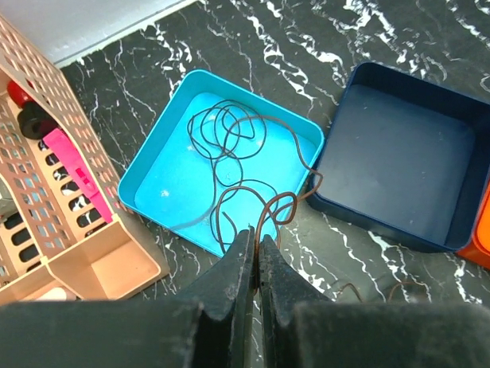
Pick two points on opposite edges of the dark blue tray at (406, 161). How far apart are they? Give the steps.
True size: about 19.0 cm
Edge pixels: (329, 132), (484, 188)
Size in pixels = sqrt((484 - 329)^2 + (188 - 132)^2) = 165 px
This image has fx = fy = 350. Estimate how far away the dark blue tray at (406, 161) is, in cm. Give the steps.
Distance = focal length * true size / size in pixels = 350 * 19.0 / 165 = 40.3 cm
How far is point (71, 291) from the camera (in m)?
0.36
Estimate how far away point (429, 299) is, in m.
0.41
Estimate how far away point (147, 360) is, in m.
0.03
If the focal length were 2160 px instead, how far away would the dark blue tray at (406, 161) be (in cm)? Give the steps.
Distance = focal length * true size / size in pixels = 2160 * 19.0 / 165 = 248.7 cm
